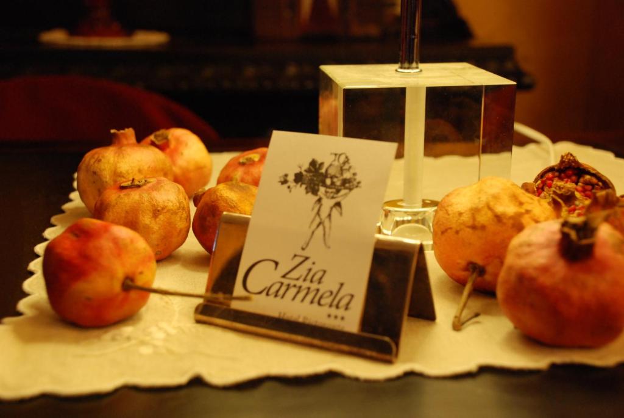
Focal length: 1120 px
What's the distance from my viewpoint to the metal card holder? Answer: roughly 47.7 cm
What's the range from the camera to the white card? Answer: roughly 49.1 cm
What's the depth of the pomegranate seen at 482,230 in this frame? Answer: roughly 51.4 cm
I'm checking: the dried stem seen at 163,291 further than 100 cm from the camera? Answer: no
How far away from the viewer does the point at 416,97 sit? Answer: roughly 60.8 cm
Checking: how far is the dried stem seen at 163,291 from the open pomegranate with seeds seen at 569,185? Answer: roughly 20.7 cm
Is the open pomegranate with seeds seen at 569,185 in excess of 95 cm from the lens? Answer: no
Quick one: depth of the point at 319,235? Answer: roughly 48.9 cm
